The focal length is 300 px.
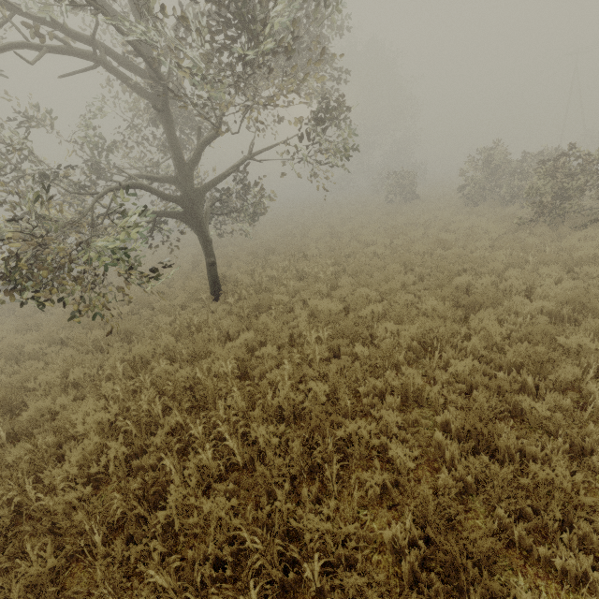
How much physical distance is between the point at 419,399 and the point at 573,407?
6.93 ft

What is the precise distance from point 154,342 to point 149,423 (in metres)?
3.19

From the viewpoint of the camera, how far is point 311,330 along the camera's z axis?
650cm

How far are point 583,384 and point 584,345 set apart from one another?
71 cm

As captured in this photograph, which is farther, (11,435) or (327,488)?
(11,435)

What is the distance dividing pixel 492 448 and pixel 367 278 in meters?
6.96

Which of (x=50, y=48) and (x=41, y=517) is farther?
(x=50, y=48)

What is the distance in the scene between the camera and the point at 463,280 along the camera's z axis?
7.98 meters

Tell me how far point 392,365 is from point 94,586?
4.91 m

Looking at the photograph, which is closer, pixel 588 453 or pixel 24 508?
pixel 588 453

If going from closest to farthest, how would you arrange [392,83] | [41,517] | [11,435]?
[41,517]
[11,435]
[392,83]

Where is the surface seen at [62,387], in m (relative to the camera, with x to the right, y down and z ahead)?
(-5.16, 1.93, 6.52)

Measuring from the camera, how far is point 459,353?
19.4 feet

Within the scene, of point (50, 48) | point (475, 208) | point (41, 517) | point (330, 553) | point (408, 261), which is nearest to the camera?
point (330, 553)

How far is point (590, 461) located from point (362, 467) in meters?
2.67

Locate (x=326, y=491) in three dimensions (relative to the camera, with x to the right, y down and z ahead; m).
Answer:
(0.34, 2.48, 3.87)

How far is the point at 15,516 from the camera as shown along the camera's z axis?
164 inches

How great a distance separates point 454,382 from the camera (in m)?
4.96

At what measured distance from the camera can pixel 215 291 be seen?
10609 millimetres

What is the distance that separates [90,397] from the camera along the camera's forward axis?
18.6ft

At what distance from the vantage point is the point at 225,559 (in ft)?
10.7

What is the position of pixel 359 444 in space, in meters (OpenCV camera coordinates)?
(0.84, 2.01, 4.16)
